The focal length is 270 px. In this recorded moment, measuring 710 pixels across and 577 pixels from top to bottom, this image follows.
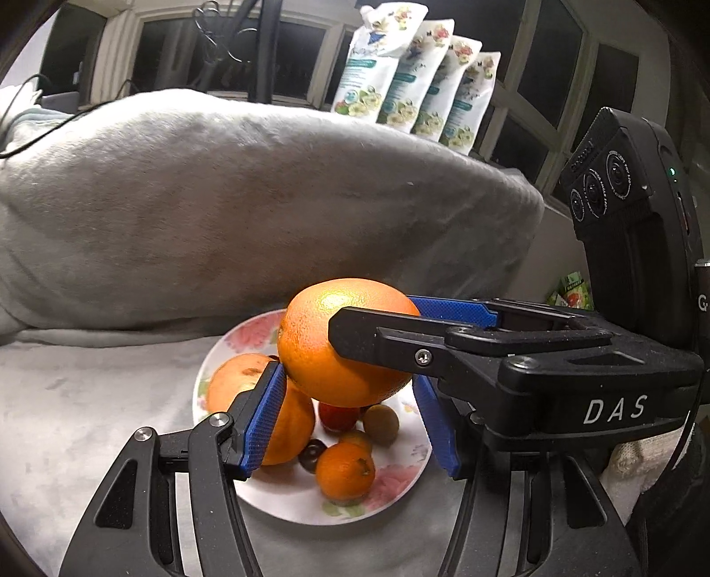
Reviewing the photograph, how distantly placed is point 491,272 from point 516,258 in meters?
0.054

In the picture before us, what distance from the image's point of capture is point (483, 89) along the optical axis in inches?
12.82

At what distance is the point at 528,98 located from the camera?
0.943 m

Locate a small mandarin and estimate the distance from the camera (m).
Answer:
(346, 471), 0.128 m

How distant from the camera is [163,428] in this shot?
150mm

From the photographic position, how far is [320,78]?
0.689 m

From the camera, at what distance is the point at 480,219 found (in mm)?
279

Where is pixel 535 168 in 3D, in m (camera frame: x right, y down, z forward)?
(1.222, -0.829, 1.347)

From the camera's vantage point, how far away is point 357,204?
206mm

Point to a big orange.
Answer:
[312,352]

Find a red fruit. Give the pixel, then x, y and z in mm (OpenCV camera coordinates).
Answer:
(340, 415), at (-7, 83, 176)

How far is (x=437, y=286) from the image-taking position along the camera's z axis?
0.323 metres

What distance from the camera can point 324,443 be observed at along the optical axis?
167 millimetres

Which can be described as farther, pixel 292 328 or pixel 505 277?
pixel 505 277

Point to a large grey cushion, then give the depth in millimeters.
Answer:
[222, 200], 153 millimeters

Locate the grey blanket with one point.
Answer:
(67, 400)

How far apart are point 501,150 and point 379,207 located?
1.414 metres

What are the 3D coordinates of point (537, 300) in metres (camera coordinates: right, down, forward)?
(0.468, 0.014, 0.567)

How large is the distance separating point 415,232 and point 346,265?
0.249 feet

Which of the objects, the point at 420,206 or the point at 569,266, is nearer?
the point at 420,206

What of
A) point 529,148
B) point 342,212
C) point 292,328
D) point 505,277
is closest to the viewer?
point 292,328

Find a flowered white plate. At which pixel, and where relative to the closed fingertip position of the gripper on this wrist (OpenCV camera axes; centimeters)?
[306,502], offset (-2.6, 9.1, -0.1)

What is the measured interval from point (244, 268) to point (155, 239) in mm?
72
